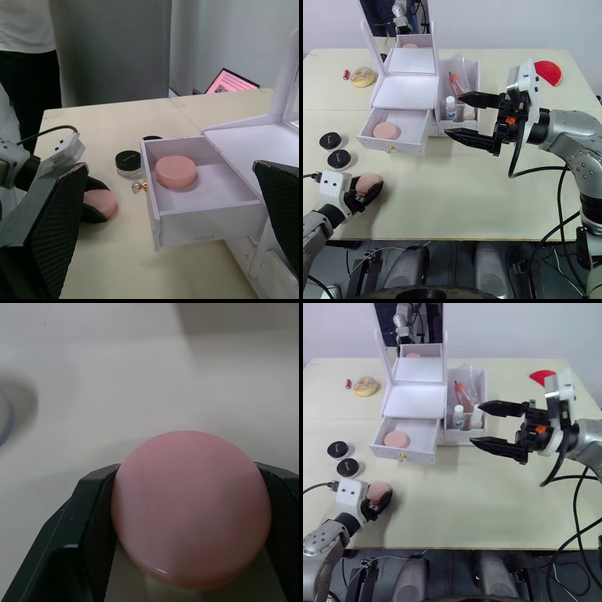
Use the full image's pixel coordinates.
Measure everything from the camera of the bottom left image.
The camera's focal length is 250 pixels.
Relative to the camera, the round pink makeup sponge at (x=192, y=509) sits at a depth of 3.0 inches.
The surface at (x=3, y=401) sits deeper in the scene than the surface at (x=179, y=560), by 1.9 inches.
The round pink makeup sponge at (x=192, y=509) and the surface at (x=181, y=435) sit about 1.2 inches from each other.
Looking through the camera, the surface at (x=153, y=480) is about 3.3 inches away.
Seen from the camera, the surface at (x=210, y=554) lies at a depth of 2.7 inches.
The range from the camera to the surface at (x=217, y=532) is 2.8 inches.
